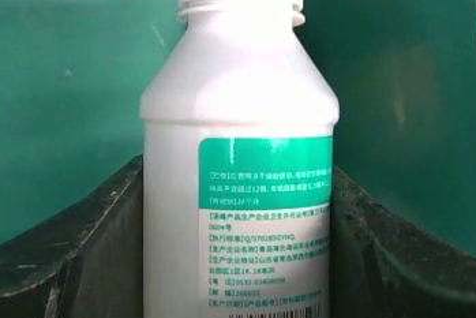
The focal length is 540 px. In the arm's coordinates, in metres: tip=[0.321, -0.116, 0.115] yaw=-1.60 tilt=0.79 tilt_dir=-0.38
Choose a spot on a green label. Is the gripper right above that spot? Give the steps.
Green label: at (246, 174)
Spot straight below the gripper: (234, 169)
Error right in the picture ≈ -0.011 m (as if seen from straight overhead; perspective puts the point's pixel right of the landing spot)
Error up in the picture ≈ 0.012 m
Picture right, in the arm's axes = (cos(yaw), sin(yaw)) = (cos(-1.60), sin(-1.60)) = (-0.029, -1.000)
Picture up, in the arm's axes = (-sin(yaw), cos(yaw)) = (1.000, -0.029)
Move = error right × picture right + error up × picture up = -0.011 × (-0.029, -1.000) + 0.012 × (1.000, -0.029) = (0.012, 0.011) m
Target = tip + move = (0.321, -0.116) + (0.012, 0.011) = (0.333, -0.105) m
Distance to move = √(0.012² + 0.011²) = 0.016 m
Lined up (within 0.02 m)? 0.016 < 0.02, so yes
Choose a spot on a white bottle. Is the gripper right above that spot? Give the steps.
White bottle: at (240, 112)
Spot straight below the gripper: (234, 169)
Error right in the picture ≈ -0.012 m
Error up in the picture ≈ 0.024 m
Picture right, in the arm's axes = (cos(yaw), sin(yaw)) = (cos(-1.60), sin(-1.60)) = (-0.029, -1.000)
Picture up, in the arm's axes = (-sin(yaw), cos(yaw)) = (1.000, -0.029)
Move = error right × picture right + error up × picture up = -0.012 × (-0.029, -1.000) + 0.024 × (1.000, -0.029) = (0.024, 0.011) m
Target = tip + move = (0.321, -0.116) + (0.024, 0.011) = (0.345, -0.105) m
Distance to move = √(0.024² + 0.011²) = 0.026 m
Lined up (within 0.02 m)? 0.026 ≥ 0.02, so no
